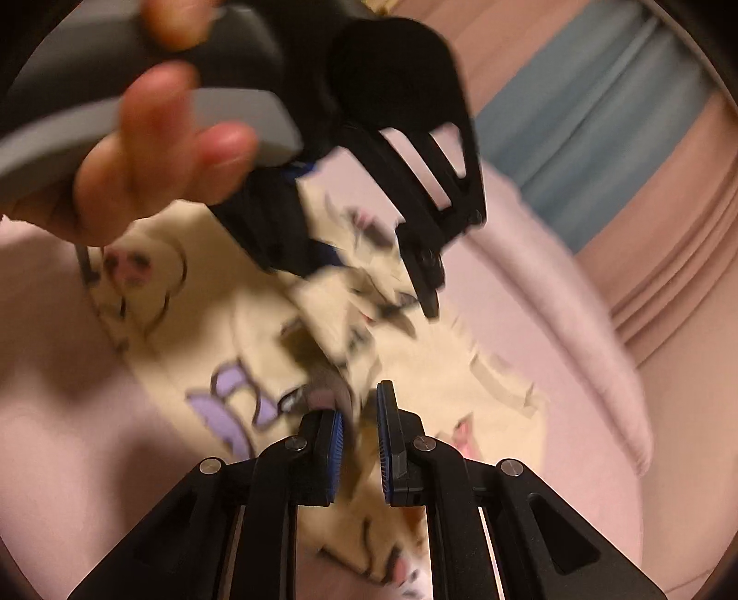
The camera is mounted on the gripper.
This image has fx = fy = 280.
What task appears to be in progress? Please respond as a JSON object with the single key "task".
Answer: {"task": "handling a printed cloth item with two grippers"}
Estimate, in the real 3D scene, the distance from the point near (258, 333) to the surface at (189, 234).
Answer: About 0.077 m, straight-line.
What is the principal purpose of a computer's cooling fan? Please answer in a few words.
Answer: To remove heat from components
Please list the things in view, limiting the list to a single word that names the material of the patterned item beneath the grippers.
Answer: Fabric
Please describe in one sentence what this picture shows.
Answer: Two black grippers, one of them held by a hand, are positioned over a cream cloth item with cartoon prints lying on a pink surface, with peach and blue material in the background.
